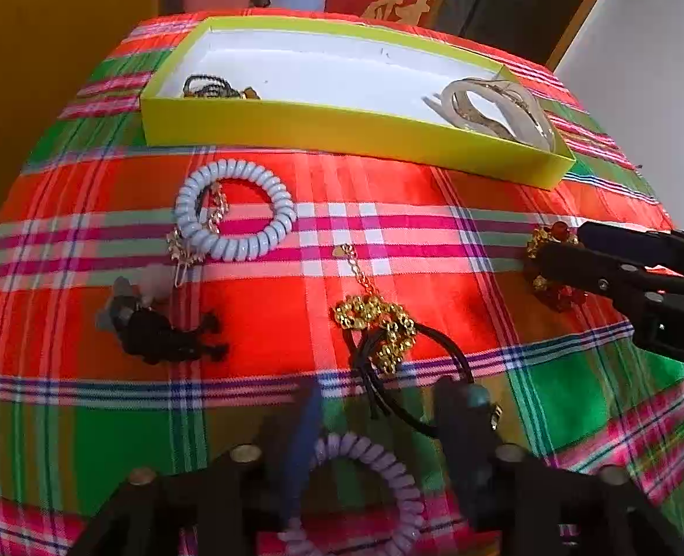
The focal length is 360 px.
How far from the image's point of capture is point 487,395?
13.2 cm

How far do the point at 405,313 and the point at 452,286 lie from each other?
0.098 ft

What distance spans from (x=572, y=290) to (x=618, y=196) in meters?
0.18

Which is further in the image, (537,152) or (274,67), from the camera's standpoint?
(274,67)

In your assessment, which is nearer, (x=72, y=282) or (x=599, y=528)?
(x=599, y=528)

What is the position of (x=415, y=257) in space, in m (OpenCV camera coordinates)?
(0.035, -0.010, 0.169)

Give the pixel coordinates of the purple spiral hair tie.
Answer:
(352,508)

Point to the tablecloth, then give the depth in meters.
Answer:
[442, 304], 0.157 meters

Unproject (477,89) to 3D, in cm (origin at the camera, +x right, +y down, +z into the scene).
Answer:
(9.2, -13.4, 21.3)

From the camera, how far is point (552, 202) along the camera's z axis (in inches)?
8.66

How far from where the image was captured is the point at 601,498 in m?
0.05

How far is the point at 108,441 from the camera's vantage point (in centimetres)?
10.1

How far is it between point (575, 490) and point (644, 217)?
1.075 feet

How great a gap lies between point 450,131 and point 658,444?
22.6 centimetres

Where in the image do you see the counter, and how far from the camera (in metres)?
[93, 444], 0.099 metres

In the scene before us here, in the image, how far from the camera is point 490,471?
0.226ft

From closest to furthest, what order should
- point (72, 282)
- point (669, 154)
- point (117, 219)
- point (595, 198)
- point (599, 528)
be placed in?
point (599, 528)
point (72, 282)
point (117, 219)
point (595, 198)
point (669, 154)

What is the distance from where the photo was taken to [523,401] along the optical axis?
0.451 feet

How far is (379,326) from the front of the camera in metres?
0.14

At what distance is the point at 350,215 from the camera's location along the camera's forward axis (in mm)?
175
